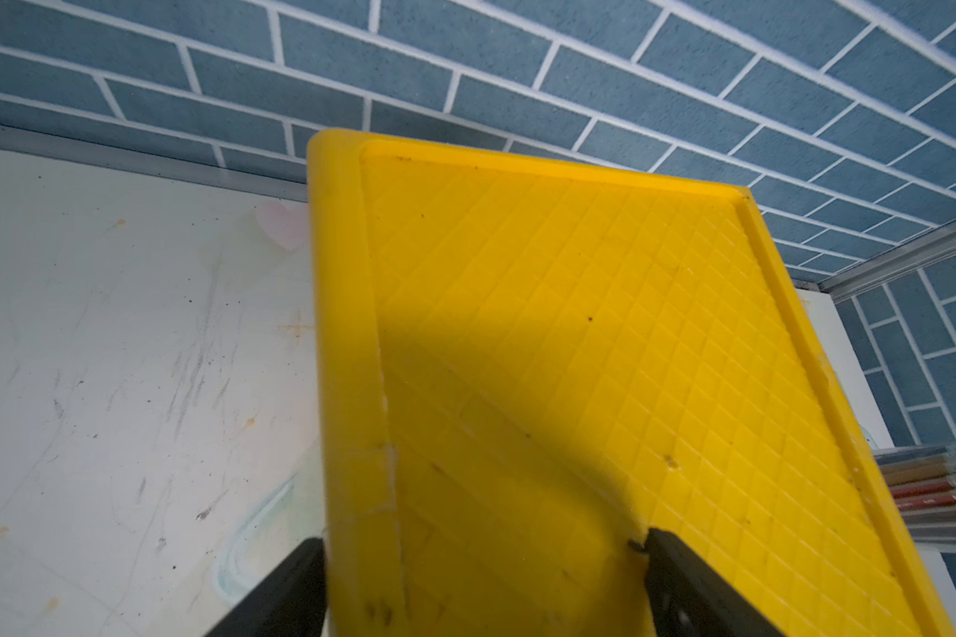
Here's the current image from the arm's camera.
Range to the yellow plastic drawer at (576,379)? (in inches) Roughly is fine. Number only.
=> 4
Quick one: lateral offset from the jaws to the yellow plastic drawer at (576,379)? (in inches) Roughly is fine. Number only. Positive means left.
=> -1
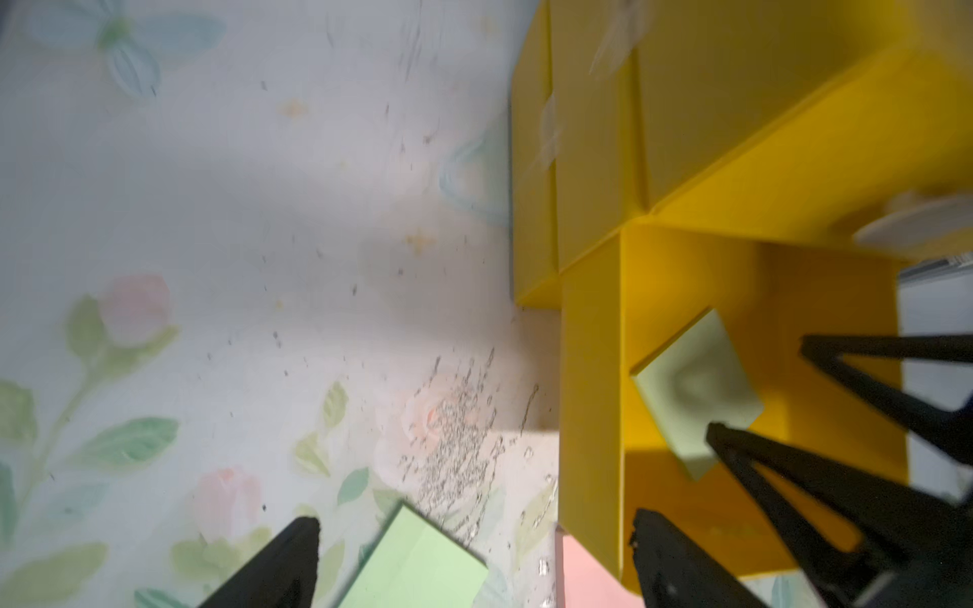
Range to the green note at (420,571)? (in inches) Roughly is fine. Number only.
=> 9
